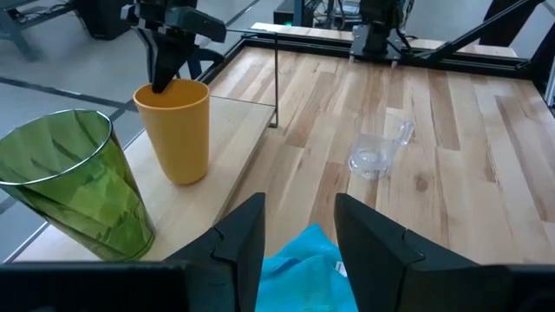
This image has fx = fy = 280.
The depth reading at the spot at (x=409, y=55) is 725mm.
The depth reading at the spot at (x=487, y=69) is 687mm.
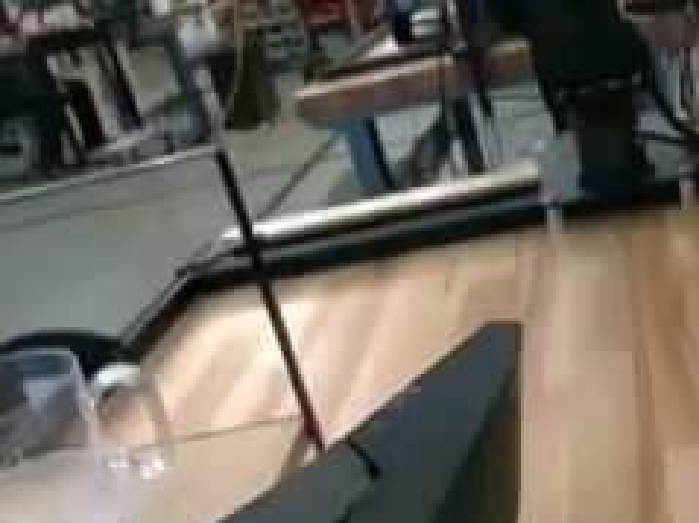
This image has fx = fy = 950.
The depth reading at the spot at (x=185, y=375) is 705mm.
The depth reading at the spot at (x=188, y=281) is 854mm.
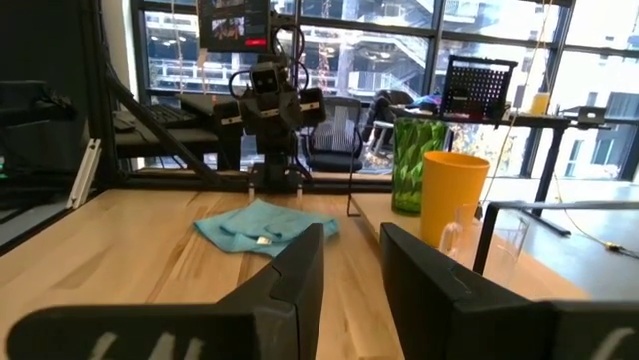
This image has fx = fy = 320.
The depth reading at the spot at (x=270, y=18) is 1085mm.
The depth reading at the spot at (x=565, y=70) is 4404mm.
